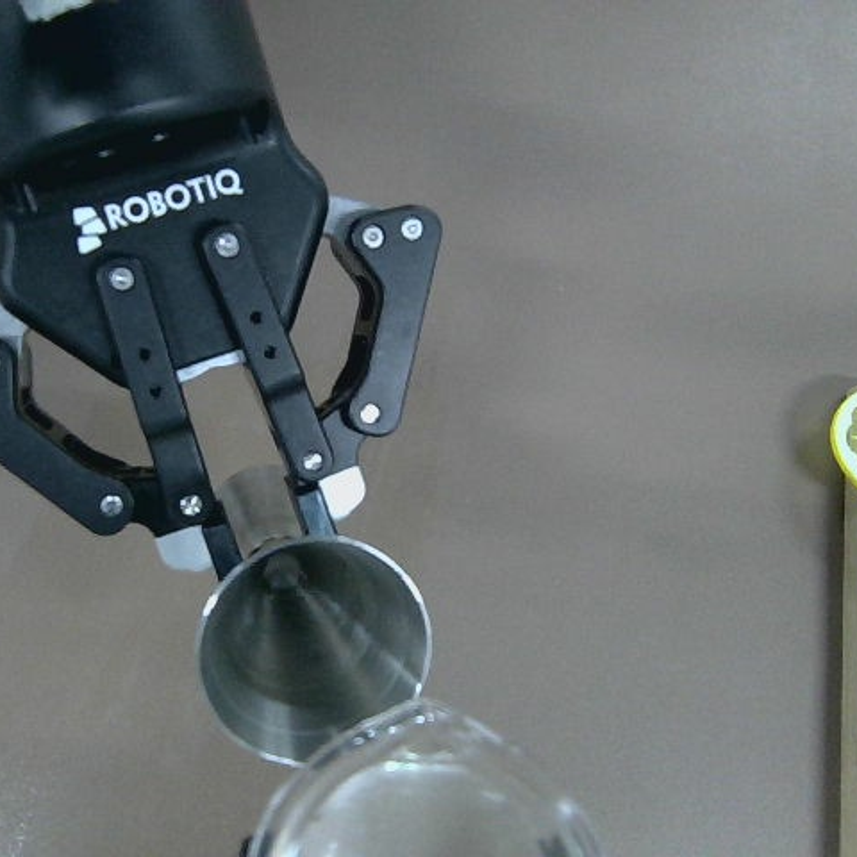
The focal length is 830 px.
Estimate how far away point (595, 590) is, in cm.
37.1
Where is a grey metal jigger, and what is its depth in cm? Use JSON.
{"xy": [315, 641], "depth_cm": 18.3}
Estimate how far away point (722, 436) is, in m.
0.393
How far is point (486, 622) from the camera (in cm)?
36.3
